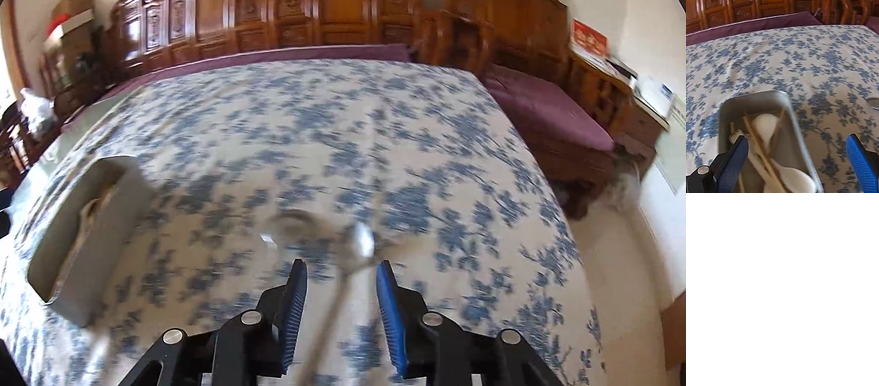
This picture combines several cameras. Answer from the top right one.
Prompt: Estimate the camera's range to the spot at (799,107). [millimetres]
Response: Approximately 330 millimetres.

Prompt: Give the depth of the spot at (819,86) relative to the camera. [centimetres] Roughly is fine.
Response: 37 centimetres.

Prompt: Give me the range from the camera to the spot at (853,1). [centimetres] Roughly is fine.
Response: About 79 centimetres.

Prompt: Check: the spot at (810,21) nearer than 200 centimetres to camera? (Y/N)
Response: Y.

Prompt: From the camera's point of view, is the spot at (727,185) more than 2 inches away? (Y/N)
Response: Y.

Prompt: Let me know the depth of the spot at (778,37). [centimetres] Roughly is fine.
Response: It's roughly 59 centimetres from the lens.

